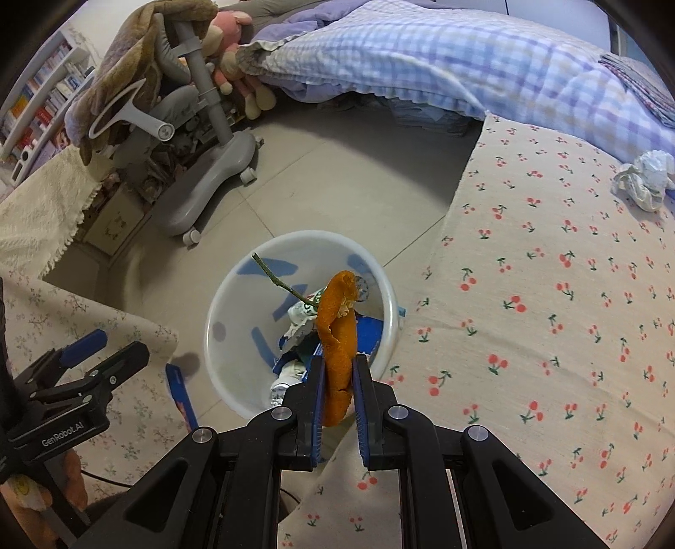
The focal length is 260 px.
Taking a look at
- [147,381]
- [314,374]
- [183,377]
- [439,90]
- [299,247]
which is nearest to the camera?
[314,374]

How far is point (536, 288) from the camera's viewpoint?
5.83 inches

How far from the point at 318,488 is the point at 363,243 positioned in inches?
20.88

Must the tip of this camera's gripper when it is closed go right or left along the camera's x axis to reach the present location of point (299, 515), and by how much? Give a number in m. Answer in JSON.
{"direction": "left", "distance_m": 0.030}

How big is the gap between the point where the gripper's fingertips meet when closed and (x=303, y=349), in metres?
0.170

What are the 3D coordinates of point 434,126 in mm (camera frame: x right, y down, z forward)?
(317, -569, 689)

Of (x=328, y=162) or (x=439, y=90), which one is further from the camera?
(x=328, y=162)

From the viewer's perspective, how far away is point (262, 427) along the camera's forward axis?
6.8cm

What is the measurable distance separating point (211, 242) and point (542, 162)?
0.910 meters

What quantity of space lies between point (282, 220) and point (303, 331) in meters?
0.530

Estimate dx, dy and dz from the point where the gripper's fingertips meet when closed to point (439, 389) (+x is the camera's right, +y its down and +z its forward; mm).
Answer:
(63, 22, 21)

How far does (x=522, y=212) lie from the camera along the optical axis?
0.585 feet

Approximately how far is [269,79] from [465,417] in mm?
1371

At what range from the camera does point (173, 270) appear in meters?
0.830

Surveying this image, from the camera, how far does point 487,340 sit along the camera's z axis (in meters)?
0.150

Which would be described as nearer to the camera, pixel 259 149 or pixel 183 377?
pixel 183 377

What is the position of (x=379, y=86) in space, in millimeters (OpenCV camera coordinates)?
(99, -521, 481)

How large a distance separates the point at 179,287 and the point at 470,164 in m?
0.885

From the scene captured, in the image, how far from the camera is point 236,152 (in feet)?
2.851

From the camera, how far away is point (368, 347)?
25.3 centimetres

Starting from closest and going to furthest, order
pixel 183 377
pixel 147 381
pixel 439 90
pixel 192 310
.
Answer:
pixel 439 90, pixel 147 381, pixel 183 377, pixel 192 310

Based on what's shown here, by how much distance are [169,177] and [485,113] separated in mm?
1543

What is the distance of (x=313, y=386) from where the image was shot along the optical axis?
0.091m

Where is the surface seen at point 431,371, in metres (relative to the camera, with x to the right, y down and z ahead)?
(0.060, 0.048, 0.157)

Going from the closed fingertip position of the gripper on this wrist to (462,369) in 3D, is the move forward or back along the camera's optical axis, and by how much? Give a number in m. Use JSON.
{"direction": "forward", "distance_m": 0.020}

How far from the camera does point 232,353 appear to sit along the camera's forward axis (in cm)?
25.5

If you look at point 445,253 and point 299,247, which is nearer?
point 445,253
